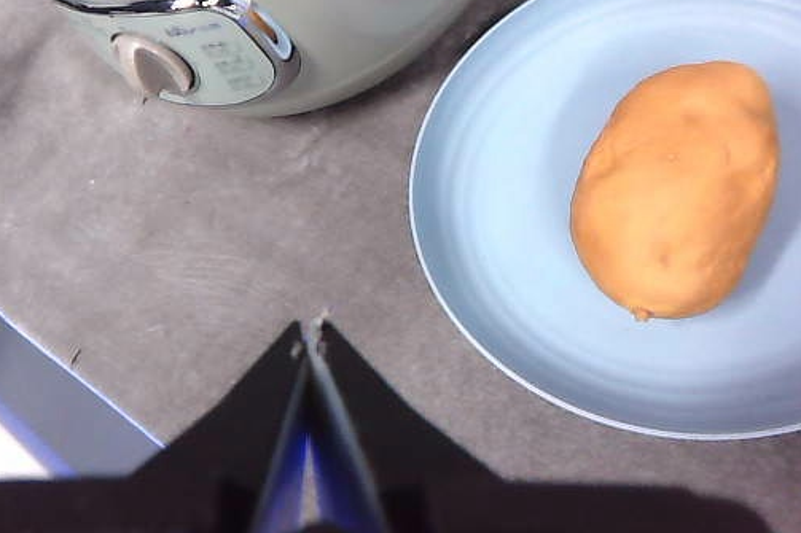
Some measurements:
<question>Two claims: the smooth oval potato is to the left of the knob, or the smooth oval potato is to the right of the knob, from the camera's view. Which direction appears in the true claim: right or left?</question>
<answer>right</answer>
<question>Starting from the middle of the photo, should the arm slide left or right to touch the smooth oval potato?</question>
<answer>right</answer>
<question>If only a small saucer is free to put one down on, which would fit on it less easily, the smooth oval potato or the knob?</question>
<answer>the smooth oval potato</answer>
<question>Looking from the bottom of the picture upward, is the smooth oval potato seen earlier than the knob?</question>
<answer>yes</answer>
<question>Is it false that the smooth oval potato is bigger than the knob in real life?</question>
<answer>no</answer>
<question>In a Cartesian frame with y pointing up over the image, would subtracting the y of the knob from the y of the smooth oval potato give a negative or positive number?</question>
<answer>negative</answer>
